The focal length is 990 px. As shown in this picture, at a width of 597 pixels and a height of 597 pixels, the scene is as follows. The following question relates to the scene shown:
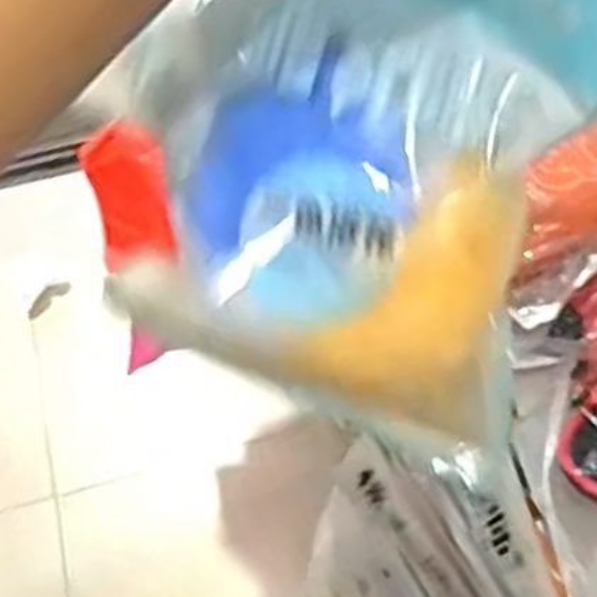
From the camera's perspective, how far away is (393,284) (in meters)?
0.35

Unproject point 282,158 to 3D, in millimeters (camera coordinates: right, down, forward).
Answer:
(-5, -50, 354)

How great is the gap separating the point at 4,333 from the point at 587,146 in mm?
1151

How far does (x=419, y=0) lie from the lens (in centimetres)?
34.2

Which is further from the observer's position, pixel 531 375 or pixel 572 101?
pixel 531 375

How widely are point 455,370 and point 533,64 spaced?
0.12 m

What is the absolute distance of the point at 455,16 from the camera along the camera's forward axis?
1.112 feet

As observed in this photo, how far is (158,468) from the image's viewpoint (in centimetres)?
150.5

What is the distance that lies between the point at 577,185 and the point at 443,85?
0.928 feet

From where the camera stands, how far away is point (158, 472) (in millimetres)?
1502

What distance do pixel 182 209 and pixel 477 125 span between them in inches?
4.70

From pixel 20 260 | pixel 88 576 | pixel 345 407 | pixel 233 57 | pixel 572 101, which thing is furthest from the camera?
pixel 20 260

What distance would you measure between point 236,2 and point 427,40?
0.07 metres

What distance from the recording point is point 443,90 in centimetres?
34.0

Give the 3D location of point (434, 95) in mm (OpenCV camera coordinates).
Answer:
(48, -71, 340)

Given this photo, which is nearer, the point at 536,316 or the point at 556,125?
the point at 556,125

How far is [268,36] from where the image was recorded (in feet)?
1.18

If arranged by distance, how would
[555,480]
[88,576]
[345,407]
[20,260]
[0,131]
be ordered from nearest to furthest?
[0,131]
[345,407]
[555,480]
[88,576]
[20,260]

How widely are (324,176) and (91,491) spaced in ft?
4.02

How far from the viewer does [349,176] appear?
1.131 ft

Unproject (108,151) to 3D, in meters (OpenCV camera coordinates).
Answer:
(-0.191, -0.150, 1.022)

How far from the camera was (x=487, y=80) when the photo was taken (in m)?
0.34

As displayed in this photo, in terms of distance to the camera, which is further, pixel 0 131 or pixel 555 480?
pixel 555 480
